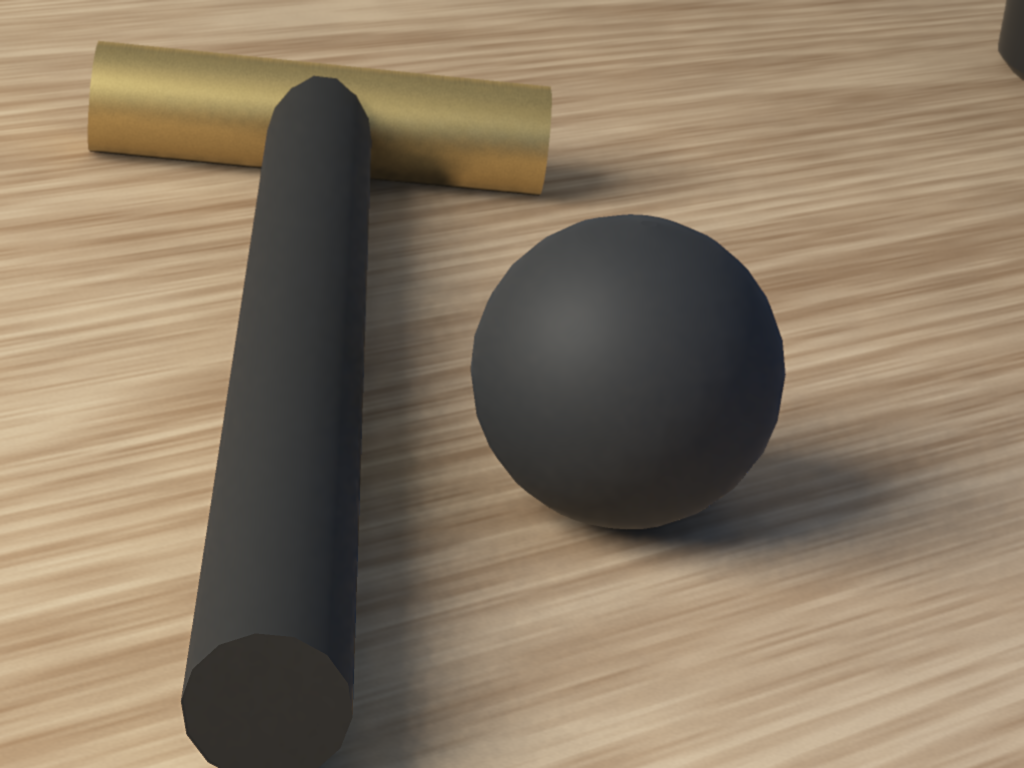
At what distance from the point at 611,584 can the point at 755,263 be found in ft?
0.595

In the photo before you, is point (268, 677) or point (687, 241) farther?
point (687, 241)

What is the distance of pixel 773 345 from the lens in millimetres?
477

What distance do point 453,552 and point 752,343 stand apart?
0.064 metres

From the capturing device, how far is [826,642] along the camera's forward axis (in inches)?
18.18

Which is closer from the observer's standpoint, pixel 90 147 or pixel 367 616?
pixel 367 616

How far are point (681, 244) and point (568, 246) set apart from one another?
20mm

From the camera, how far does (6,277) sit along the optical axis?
0.574m

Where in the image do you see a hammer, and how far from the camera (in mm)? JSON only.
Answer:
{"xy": [298, 350], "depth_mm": 488}

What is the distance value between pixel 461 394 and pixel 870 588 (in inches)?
4.01

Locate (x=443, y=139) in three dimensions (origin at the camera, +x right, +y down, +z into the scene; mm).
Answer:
(-16, -59, 648)

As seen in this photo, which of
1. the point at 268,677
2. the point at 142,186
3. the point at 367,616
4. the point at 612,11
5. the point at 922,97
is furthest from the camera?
the point at 612,11

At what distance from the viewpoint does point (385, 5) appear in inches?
32.11

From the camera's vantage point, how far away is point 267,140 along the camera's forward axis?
0.630 m

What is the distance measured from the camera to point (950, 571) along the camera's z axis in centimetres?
49.4

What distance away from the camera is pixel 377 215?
638 mm

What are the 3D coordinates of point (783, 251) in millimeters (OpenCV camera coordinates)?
(65, -32, 648)

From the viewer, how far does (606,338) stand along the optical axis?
18.16 inches
